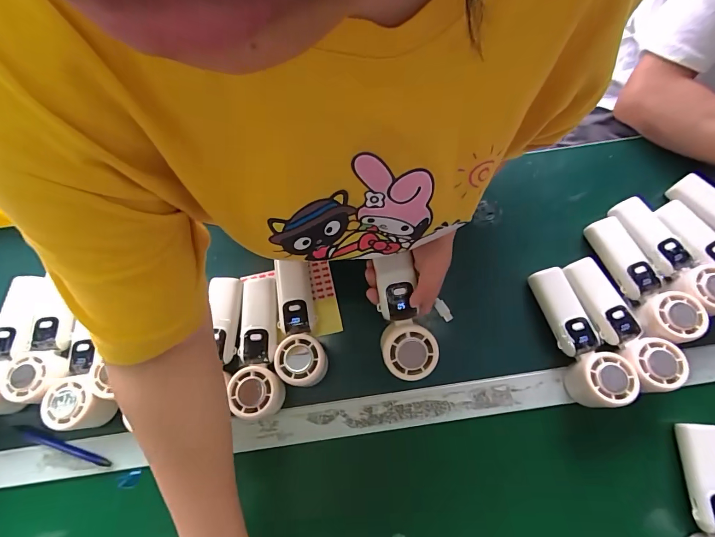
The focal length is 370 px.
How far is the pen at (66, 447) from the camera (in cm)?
44.2
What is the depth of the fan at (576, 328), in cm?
44.5
